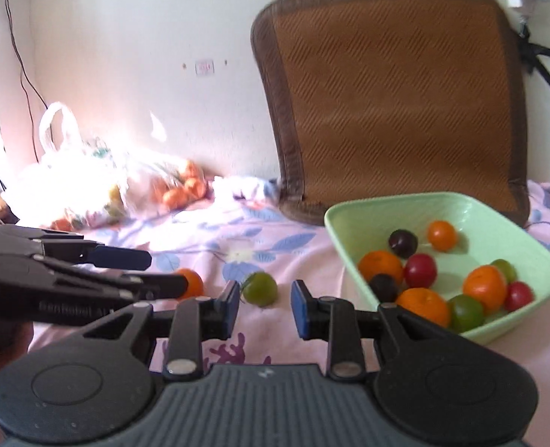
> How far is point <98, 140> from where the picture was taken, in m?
about 0.414 meters
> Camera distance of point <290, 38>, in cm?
about 31.6 centimeters
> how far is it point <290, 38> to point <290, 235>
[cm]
about 26.0 centimeters
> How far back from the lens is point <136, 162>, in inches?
about 15.5 inches
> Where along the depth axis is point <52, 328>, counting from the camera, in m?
about 0.179 meters
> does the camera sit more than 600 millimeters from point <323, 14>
no
